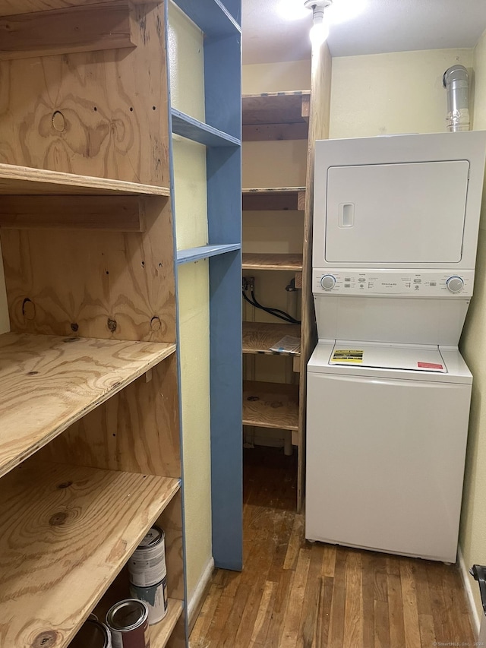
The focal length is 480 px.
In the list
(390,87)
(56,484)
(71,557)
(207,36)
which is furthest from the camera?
(390,87)

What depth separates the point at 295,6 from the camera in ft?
6.35

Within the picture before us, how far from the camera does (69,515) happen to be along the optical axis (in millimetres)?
1154

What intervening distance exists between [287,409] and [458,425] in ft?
3.04

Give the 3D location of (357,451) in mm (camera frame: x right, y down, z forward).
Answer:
(498, 556, 2100)

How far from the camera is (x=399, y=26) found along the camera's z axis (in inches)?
83.9

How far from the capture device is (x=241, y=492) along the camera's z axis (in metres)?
2.02

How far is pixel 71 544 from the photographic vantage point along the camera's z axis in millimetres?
1066

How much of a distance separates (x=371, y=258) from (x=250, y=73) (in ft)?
4.52

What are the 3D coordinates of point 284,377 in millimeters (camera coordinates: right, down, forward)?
(267, 342, 3105)

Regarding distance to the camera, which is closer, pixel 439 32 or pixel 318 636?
pixel 318 636

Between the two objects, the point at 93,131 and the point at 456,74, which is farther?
the point at 456,74

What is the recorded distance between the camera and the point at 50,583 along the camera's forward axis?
96 centimetres

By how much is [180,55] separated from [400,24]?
1181 millimetres

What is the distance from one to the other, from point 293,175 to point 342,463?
5.33ft

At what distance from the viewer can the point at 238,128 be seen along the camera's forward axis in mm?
1701

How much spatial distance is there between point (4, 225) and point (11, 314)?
0.24 metres

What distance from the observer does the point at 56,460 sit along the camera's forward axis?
1362mm

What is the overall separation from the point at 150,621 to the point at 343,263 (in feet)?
5.10

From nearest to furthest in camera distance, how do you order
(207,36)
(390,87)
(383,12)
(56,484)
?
(56,484), (207,36), (383,12), (390,87)

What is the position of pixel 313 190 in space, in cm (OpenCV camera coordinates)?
(33, -64, 229)

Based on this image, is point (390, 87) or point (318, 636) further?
point (390, 87)

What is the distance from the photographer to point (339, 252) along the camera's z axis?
217 centimetres
